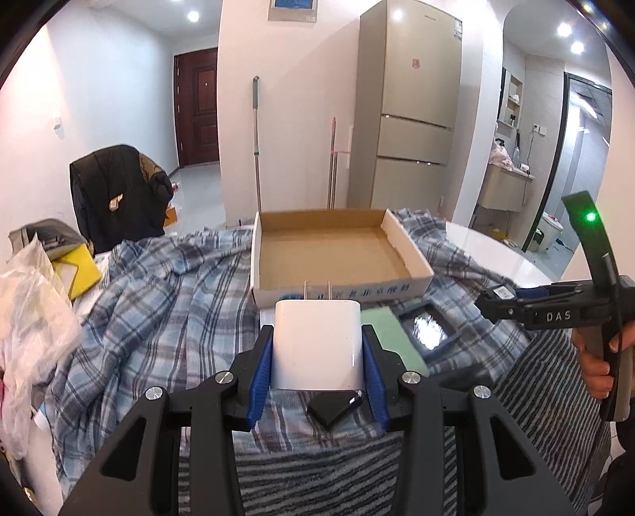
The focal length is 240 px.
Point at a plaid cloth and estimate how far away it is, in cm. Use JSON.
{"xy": [167, 294], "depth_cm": 28.7}
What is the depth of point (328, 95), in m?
1.364
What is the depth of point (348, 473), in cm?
13.5
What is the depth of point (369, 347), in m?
0.095
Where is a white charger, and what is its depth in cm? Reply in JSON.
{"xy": [318, 345], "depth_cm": 10.1}
